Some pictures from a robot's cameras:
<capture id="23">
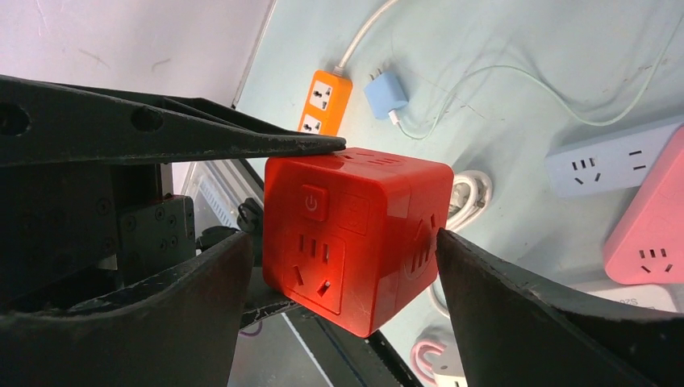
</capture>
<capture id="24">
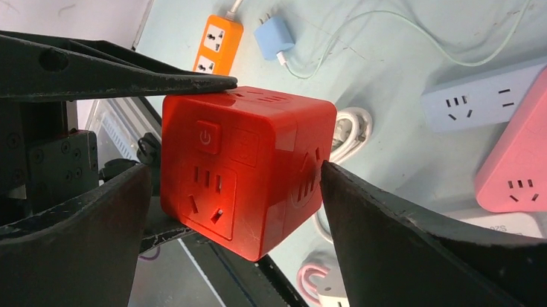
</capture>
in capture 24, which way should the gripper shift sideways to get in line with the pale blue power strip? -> right
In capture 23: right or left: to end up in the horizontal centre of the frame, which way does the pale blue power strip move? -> left
